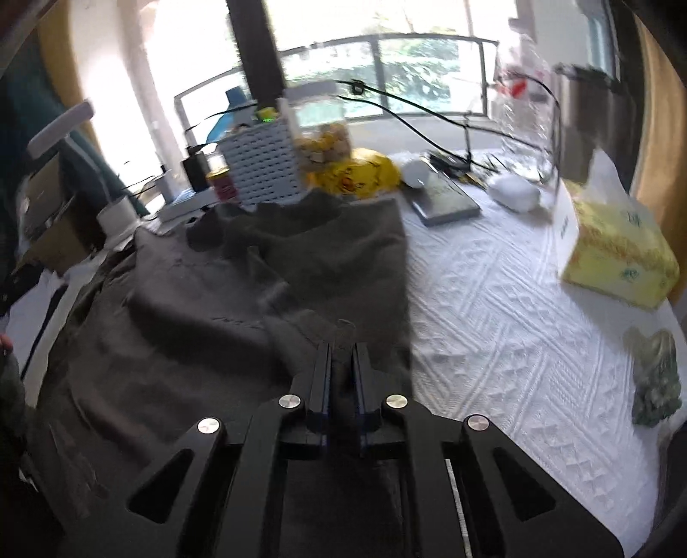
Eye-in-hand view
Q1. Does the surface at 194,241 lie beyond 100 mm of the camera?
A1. Yes.

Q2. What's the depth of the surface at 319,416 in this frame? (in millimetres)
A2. 71 mm.

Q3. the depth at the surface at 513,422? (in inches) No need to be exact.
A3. 4 in.

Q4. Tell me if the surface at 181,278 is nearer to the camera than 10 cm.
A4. No.

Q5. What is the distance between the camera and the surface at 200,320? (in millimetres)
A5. 183 mm.

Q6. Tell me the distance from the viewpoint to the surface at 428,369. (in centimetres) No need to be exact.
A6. 14 cm.

